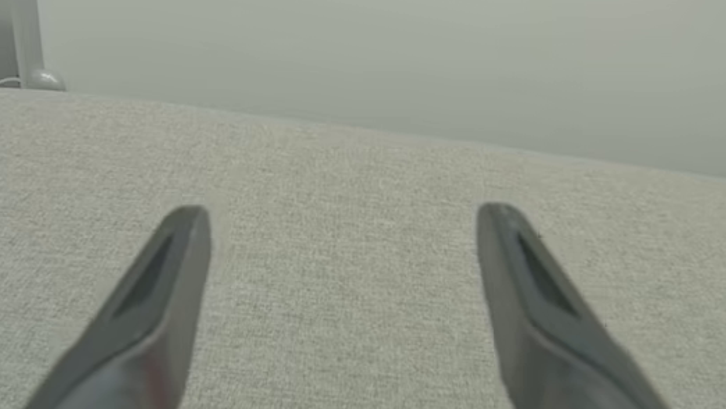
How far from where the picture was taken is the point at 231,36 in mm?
675

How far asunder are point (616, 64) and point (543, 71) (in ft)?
0.23

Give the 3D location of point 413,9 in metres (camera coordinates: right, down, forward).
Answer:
(0.048, -0.189, 0.649)

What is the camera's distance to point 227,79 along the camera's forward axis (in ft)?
2.31

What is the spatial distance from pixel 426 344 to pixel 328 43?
44.2 centimetres

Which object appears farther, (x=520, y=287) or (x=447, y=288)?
(x=447, y=288)

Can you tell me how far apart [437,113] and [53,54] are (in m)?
0.42

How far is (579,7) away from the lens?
2.097 ft

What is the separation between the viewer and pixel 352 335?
29.5cm

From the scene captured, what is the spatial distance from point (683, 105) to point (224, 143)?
49.3 centimetres

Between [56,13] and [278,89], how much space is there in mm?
244

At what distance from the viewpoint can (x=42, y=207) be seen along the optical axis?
0.34 m

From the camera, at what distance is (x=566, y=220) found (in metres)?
0.40

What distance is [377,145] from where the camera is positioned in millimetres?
450

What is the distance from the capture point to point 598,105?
697 millimetres

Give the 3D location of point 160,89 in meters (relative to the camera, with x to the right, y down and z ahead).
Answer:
(-0.219, -0.125, 0.717)

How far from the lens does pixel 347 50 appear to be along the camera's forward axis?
2.222 ft

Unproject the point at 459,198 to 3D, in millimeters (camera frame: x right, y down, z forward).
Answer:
(56, -4, 402)

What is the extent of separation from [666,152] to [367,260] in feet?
1.65
